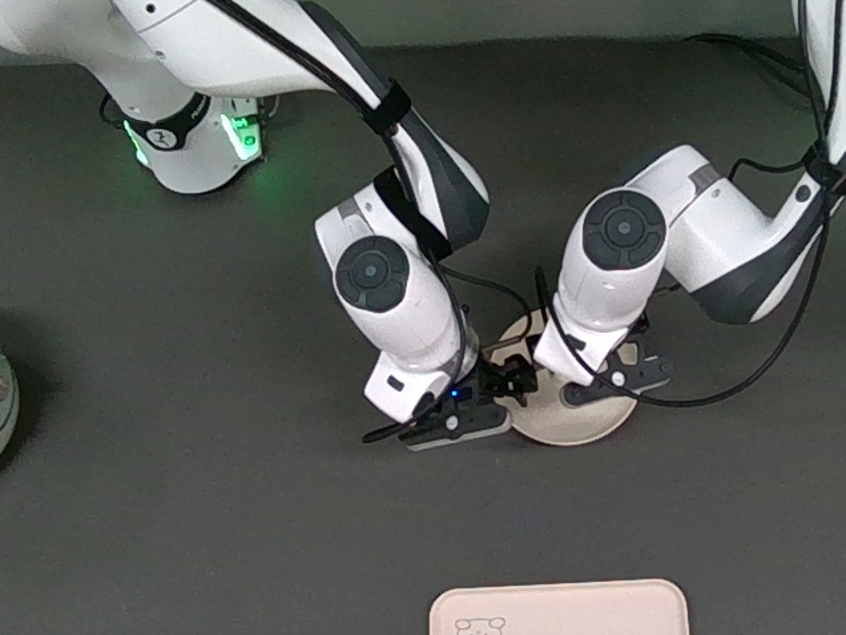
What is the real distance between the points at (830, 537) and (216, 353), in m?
0.835
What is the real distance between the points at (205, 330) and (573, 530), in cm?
57.5
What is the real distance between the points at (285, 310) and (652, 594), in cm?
62.4
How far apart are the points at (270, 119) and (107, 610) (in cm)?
74.0
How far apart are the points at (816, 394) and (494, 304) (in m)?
0.442
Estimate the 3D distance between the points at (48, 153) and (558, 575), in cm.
100.3
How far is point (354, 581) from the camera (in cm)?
106.1
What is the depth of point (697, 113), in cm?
127.1
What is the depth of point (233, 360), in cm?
117.3
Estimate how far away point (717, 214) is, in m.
0.747
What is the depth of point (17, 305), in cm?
121.6
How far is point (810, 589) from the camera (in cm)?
103.2
